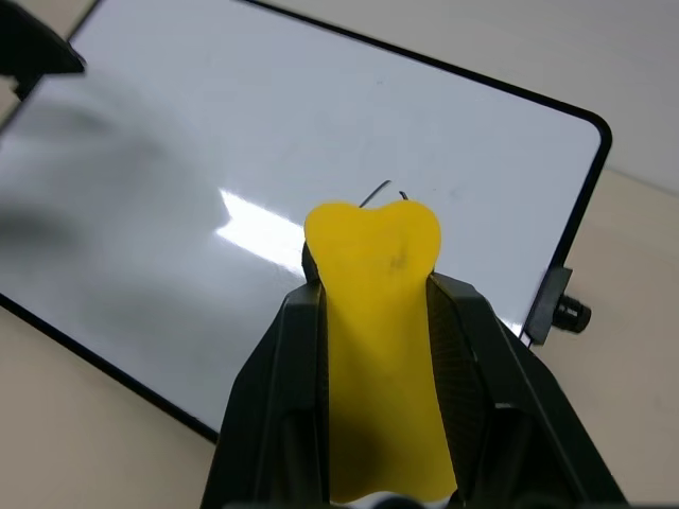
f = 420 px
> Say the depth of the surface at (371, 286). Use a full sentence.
In camera coordinates, the surface at (371, 286) has a depth of 9.7 cm.
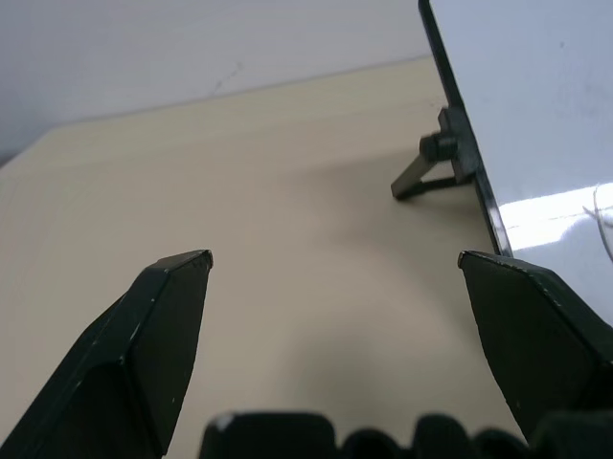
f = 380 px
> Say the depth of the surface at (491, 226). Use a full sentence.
In camera coordinates, the surface at (491, 226) has a depth of 17.1 cm.
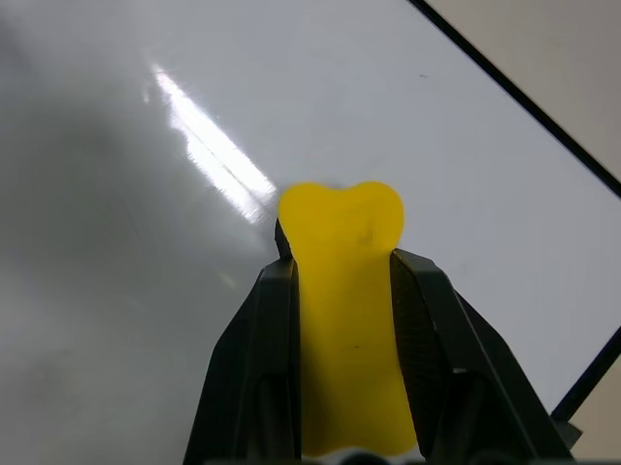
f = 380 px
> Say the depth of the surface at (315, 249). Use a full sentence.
In camera coordinates, the surface at (315, 249) has a depth of 9.5 cm.
